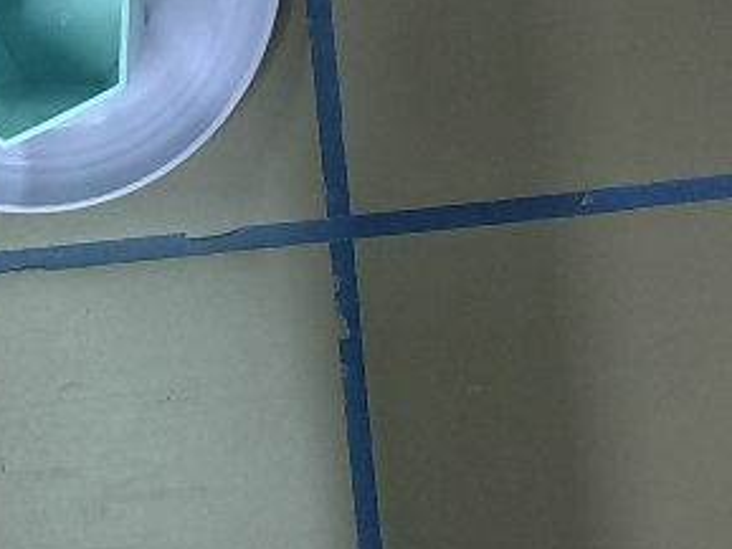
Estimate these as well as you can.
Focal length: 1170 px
1. i need the depth for the cup at pixel (8, 29)
45.9 cm
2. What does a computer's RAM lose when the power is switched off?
The data stored in it
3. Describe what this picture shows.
A plain, dull-coloured surface is crossed by two strips of worn blue tape, with part of a pale round dish holding a teal angular container at the top left.
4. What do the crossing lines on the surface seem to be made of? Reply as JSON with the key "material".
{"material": "tape"}
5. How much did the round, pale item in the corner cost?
The photo doesn't show what it cost, so I can't tell.
